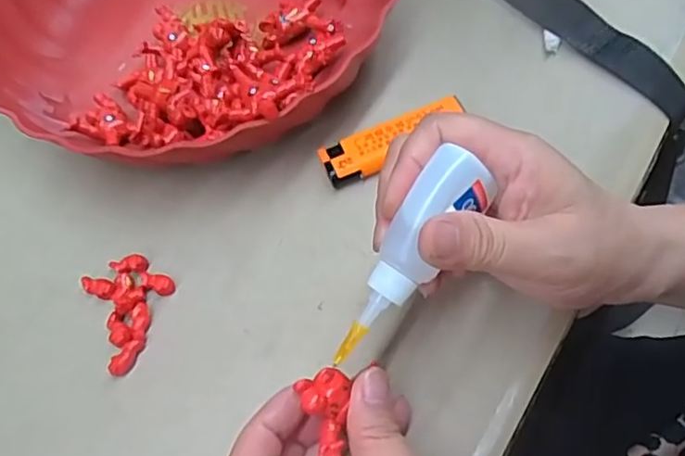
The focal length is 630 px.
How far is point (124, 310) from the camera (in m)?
0.300
